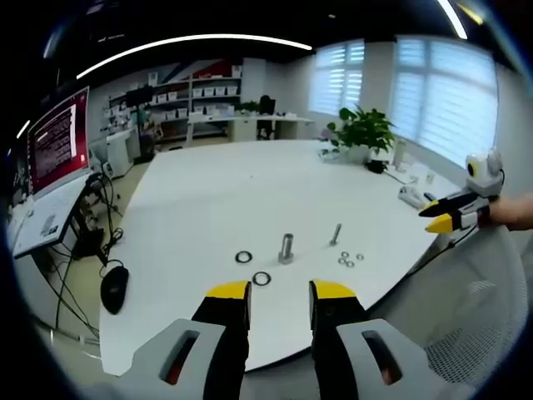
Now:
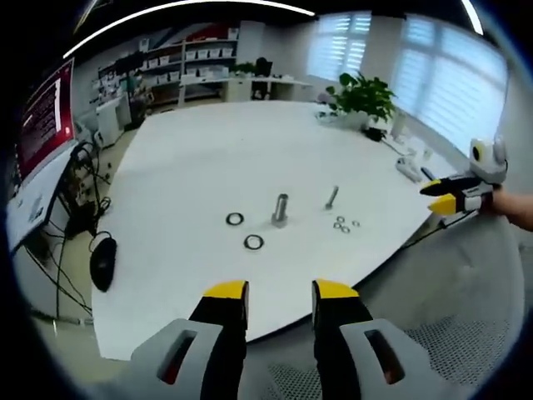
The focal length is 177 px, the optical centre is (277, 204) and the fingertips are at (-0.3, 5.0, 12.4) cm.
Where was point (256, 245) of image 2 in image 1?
[263, 281]
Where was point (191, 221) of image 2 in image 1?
[201, 257]
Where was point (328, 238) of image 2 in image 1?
[333, 273]
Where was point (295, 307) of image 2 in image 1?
[300, 337]
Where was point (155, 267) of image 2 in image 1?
[165, 297]
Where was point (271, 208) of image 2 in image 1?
[277, 247]
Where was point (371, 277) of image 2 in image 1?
[379, 303]
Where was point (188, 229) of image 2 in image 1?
[198, 265]
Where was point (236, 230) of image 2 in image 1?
[244, 267]
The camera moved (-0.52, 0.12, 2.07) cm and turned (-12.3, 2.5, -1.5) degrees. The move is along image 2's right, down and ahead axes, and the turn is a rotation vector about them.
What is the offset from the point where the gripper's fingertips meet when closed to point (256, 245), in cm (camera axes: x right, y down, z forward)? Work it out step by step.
In image 1: (263, 281)
Lens distortion: small
Corrected for the turn = (263, 281) rotated by (12.3, -2.5, 1.5) degrees = (255, 239)
Disparity in y = 239 − 245 = -6 px, too small to triangulate
Depth by eye ≈ 31.1 cm
Right of the camera ≈ -3.9 cm
Down from the camera ≈ 7.5 cm
From the fingertips = (right, down, depth) − fingertips = (-3.9, 7.5, 31.1) − (-0.3, 5.0, 12.4) = (-3.6, 2.5, 18.7) cm
If I closed now, would that point be between the fingertips? no
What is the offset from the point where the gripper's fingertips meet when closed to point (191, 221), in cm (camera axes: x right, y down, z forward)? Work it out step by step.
In image 1: (201, 257)
Lens distortion: small
Corrected for the turn = (201, 257) rotated by (12.3, -2.5, 1.5) degrees = (194, 216)
Disparity in y = 216 − 221 = -5 px, too small to triangulate
Depth by eye ≈ 32.8 cm
Right of the camera ≈ -17.4 cm
Down from the camera ≈ 3.5 cm
From the fingertips = (right, down, depth) − fingertips = (-17.4, 3.5, 32.8) − (-0.3, 5.0, 12.4) = (-17.1, -1.5, 20.4) cm
If I closed now, would that point be between the fingertips? no
